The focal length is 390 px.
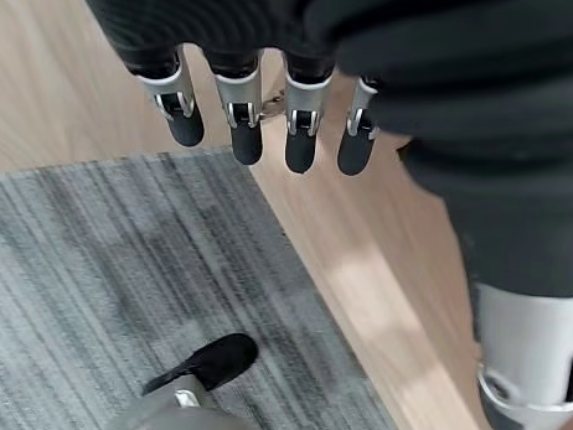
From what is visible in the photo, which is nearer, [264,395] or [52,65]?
[52,65]

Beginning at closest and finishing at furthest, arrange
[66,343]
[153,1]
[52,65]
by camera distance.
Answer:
1. [153,1]
2. [52,65]
3. [66,343]

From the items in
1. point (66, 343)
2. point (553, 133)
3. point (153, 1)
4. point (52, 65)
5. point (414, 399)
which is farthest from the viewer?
point (414, 399)

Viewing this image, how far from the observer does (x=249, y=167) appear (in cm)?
62.8

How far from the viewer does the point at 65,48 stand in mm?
303

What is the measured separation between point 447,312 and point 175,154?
49.3cm

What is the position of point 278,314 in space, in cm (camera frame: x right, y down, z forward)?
(-1.3, 16.0, 61.4)

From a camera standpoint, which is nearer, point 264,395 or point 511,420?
point 511,420

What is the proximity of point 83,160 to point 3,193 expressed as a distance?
12.1 cm

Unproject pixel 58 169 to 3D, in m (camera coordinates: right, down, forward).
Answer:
(-0.326, -0.065, 0.559)

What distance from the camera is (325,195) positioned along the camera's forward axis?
59.4 cm

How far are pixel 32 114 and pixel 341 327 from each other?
0.502 m

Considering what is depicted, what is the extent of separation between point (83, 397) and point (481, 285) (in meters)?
0.609

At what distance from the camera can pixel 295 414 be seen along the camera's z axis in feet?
1.955

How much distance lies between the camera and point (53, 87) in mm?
346

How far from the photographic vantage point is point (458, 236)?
0.066 metres

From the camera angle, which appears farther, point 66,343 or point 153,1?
point 66,343

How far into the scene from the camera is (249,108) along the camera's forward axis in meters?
0.161

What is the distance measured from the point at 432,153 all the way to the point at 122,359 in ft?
1.935

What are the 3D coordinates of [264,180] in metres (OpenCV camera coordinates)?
(-0.034, -0.052, 0.605)

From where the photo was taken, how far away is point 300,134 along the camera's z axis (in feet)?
0.561

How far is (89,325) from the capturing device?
0.538 meters

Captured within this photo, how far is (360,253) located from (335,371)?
0.205 m
